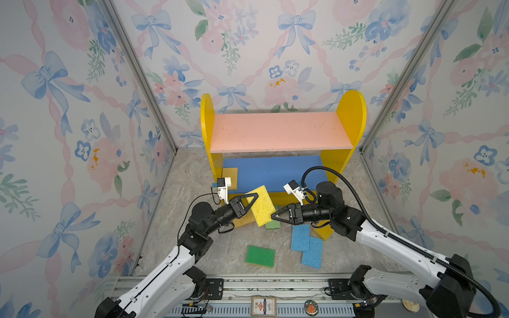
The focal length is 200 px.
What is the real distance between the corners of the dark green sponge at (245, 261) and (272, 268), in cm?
11.3
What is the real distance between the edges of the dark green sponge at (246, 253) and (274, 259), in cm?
11.8
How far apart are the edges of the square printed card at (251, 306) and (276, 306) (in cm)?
9.0
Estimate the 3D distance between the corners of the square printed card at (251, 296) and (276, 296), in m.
0.088
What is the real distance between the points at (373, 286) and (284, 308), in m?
0.318
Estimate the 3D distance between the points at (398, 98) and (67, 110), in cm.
129.8
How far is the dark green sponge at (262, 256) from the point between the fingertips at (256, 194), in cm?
30.4
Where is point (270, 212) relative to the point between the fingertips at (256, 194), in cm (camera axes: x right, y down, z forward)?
4.6, 5.7, -2.0
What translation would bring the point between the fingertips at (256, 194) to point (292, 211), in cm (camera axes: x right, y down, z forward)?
11.1, 4.2, -6.9
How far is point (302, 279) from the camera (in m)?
0.787
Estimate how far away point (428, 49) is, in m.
0.794
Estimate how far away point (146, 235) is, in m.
0.934
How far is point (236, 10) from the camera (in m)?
0.744
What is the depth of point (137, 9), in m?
0.729
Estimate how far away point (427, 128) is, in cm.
80.6
